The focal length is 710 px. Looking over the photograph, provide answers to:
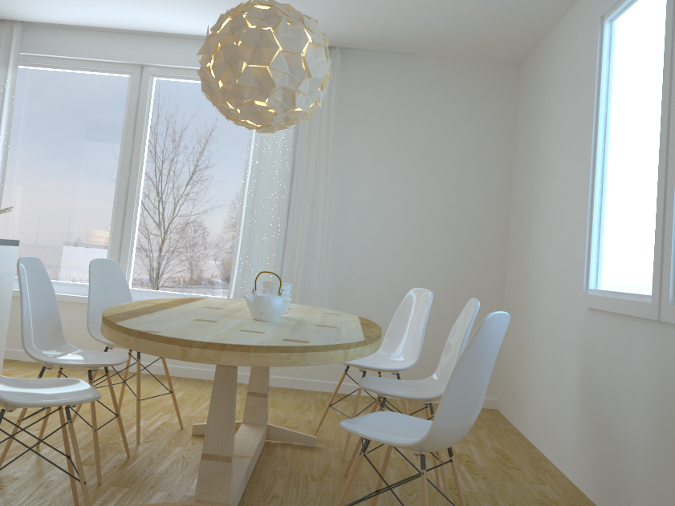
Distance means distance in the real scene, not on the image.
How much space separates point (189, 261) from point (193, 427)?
6.63 feet

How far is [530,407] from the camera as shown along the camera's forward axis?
4.64m

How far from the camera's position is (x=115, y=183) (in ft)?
18.7

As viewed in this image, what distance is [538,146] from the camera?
4910mm

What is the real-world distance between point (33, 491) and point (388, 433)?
1459 mm

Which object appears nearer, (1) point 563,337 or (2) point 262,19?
(2) point 262,19

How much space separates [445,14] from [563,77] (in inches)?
34.6

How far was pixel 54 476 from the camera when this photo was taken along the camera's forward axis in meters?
3.05

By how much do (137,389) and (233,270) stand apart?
75.9 inches

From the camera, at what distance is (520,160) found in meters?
5.39

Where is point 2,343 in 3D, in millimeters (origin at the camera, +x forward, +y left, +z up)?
(4543, 2140, -577)

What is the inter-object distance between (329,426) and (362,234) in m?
1.68

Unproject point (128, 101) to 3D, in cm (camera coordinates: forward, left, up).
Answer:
(570, 171, 124)

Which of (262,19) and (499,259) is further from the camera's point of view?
(499,259)

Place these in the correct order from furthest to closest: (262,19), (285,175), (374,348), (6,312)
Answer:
(285,175) > (6,312) > (262,19) > (374,348)

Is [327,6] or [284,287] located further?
[327,6]

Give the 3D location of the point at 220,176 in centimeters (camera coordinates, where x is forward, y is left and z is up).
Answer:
(572, 95, 62)

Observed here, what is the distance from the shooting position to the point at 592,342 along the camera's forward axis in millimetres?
3614

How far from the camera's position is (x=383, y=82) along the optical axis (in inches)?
222

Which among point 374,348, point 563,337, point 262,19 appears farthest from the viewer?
point 563,337

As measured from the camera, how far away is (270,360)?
2277 mm

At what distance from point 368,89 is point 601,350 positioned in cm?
296

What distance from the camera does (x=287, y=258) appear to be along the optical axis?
218 inches
